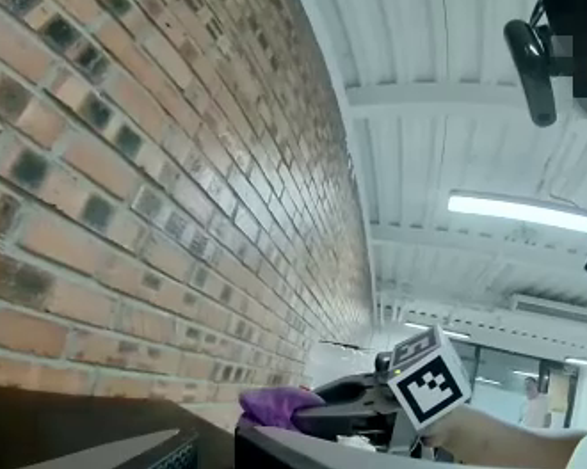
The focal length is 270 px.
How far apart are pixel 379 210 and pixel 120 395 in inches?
117.10

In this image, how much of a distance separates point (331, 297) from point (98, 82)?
1.495m

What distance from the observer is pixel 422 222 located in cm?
298.7

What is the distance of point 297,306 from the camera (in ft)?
3.477

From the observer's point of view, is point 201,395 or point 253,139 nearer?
point 201,395

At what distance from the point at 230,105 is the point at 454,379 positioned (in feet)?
2.037

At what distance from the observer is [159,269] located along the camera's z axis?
411 millimetres

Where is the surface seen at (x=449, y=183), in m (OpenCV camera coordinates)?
(1.369, -0.466, 2.375)

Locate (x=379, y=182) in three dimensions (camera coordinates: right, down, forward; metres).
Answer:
(0.807, -0.493, 2.611)

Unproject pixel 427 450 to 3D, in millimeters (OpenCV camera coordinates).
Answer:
(175, 237, 253)

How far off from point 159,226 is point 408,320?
4.400 metres

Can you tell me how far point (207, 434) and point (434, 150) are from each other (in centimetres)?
237.2

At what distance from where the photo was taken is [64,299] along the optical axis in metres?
0.254

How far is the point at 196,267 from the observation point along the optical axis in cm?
50.0

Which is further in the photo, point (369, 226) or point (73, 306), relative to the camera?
point (369, 226)

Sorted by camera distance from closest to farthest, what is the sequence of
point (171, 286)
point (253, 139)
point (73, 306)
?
point (73, 306)
point (171, 286)
point (253, 139)

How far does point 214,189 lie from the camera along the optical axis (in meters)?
0.544

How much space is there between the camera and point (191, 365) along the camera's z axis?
19.41 inches

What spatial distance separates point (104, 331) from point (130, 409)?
5.24 inches

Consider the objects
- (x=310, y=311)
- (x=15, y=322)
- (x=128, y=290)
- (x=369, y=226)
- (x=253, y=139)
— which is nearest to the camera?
(x=15, y=322)

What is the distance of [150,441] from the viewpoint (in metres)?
0.069

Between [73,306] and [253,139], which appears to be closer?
[73,306]

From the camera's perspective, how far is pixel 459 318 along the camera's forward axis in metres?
3.910
